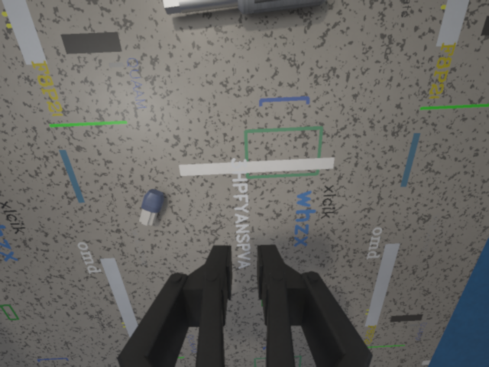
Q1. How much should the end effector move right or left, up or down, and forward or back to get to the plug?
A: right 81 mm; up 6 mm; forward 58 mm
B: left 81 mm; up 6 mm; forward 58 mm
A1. B

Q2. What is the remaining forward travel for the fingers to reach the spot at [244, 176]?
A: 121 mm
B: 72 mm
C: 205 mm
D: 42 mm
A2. B

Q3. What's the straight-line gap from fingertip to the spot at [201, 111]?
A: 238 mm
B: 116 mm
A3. B

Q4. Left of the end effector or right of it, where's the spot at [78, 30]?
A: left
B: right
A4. A

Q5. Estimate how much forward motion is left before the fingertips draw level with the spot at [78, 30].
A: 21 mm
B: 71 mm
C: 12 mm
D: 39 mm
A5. B

